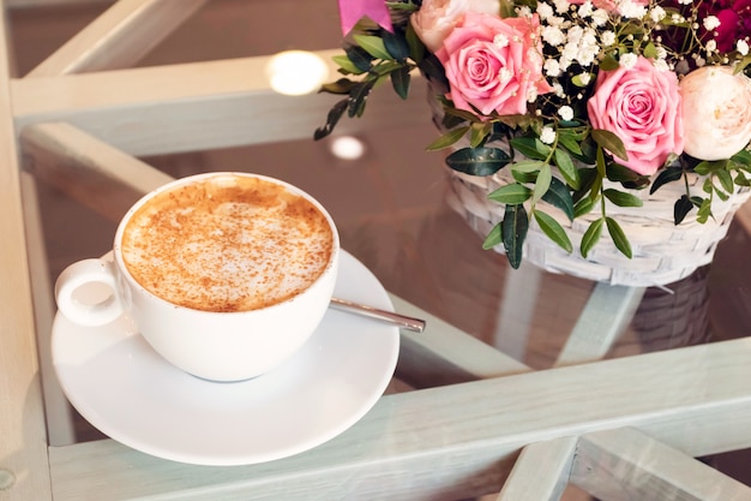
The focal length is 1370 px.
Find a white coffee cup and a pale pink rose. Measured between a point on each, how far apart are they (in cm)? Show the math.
White coffee cup: at (216, 299), depth ≈ 59.8 cm
Pale pink rose: at (640, 113), depth ≈ 61.3 cm
Difference across the image ≈ 20.6 cm
Depth difference = 61.3 − 59.8 = 1.5 cm
Total distance = √(difference across the image² + depth difference²) = √(20.6² + 1.5²) = 20.7 cm
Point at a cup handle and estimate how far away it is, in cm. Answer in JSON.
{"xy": [83, 279], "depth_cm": 59.9}
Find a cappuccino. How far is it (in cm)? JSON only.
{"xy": [227, 243], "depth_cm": 63.1}
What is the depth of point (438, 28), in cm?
66.1
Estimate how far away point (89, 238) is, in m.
0.735
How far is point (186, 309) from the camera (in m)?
0.582
